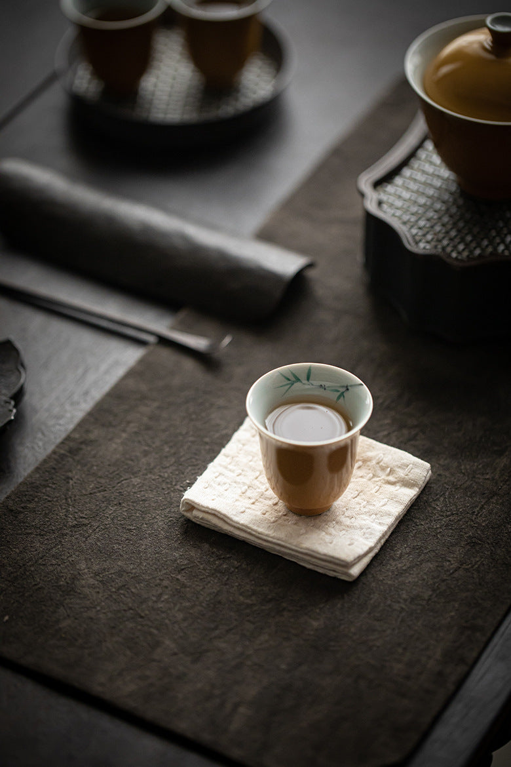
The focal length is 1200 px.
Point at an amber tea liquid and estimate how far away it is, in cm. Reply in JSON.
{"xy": [308, 421], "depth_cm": 61.5}
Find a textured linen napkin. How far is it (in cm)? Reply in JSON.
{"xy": [304, 535], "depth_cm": 62.2}
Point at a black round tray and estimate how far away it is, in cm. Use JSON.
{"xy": [177, 94], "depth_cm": 89.4}
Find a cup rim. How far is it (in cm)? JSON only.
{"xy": [300, 442], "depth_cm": 59.8}
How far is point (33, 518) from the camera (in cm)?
65.8
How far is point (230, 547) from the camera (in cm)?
63.5
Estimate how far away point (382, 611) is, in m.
0.603
